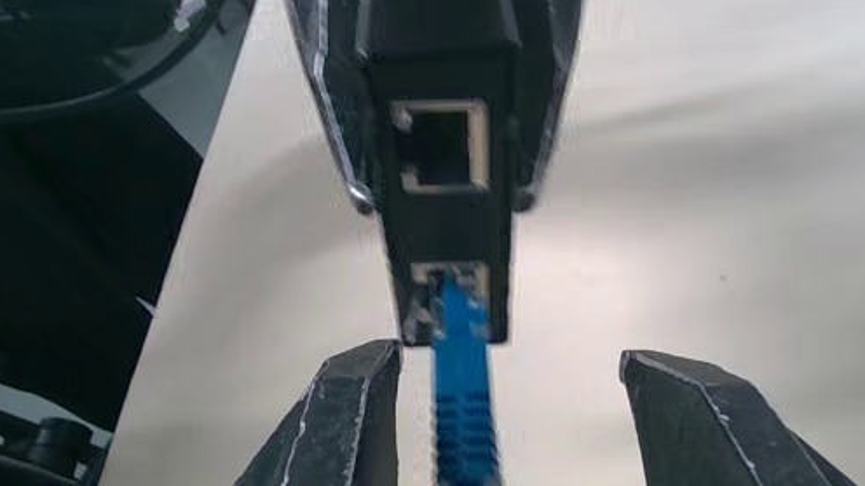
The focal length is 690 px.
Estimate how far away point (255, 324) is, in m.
0.31
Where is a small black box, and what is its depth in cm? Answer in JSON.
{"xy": [442, 67], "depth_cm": 8.0}
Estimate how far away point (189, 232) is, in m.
0.36
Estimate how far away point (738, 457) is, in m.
0.07
